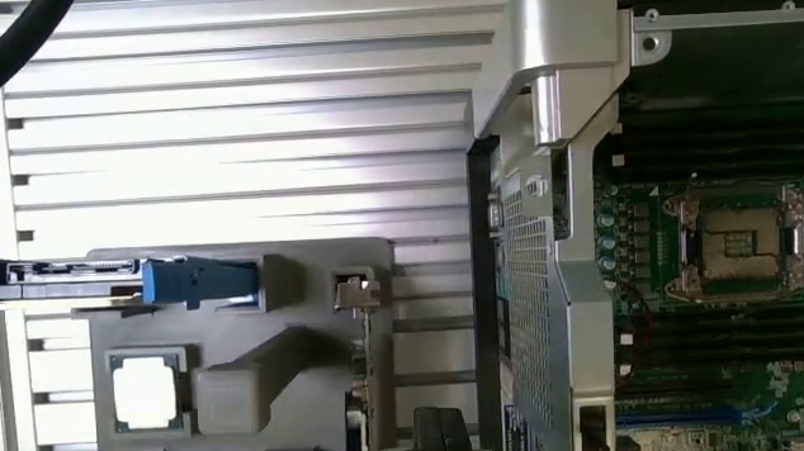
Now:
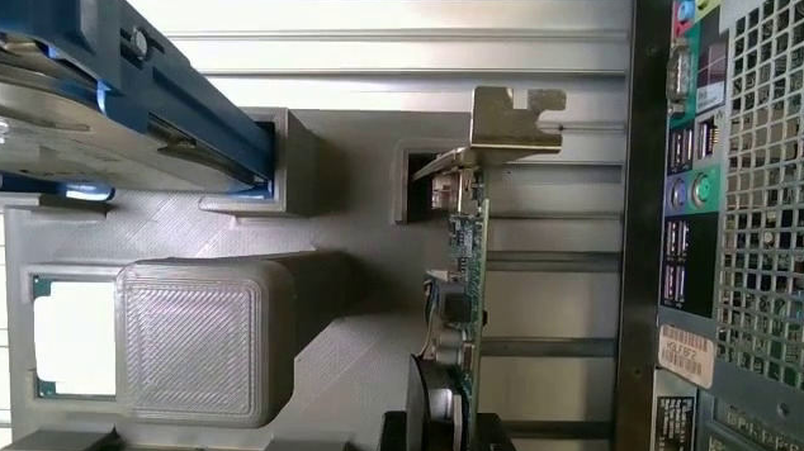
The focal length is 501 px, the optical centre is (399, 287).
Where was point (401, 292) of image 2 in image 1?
[342, 350]
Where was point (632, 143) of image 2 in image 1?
[473, 253]
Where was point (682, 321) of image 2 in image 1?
[505, 361]
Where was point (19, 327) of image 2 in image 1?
[103, 389]
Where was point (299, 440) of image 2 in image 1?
[285, 448]
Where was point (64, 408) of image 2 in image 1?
[132, 438]
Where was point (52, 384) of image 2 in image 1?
[126, 423]
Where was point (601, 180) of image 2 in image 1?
[464, 271]
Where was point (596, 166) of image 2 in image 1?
[460, 262]
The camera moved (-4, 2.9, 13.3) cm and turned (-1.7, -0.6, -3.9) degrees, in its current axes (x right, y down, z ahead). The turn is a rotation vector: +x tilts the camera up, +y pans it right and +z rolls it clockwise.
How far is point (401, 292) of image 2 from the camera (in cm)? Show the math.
Same point in image 1: (342, 350)
Lens distortion: small
With the camera's turn undone = (342, 350) rotated by (1.7, 0.6, 3.9) degrees = (344, 331)
Disparity in x = 344 - 401 = -57 px
Pixels from centre = 344 - 399 = -55 px
Depth = (focal length * move right - pixels from centre * move ahead) / disparity = (501 * (-4) - (-55) * 13.3) / (-57) = (-2004 - (-731.5)) / (-57) = -1272.5 / (-57) = 22.3 cm
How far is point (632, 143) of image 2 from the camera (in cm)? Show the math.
Same point in image 1: (473, 253)
Lens distortion: small
With the camera's turn undone = (473, 253) rotated by (1.7, 0.6, 3.9) degrees = (481, 243)
Disparity in x = 481 - 632 = -151 px
Pixels from centre = 481 - 399 = 82 px
Depth = (focal length * move right - pixels from centre * move ahead) / disparity = (501 * (-4) - 82 * 13.3) / (-151) = (-2004 - 1090.6) / (-151) = -3094.6 / (-151) = 20.5 cm
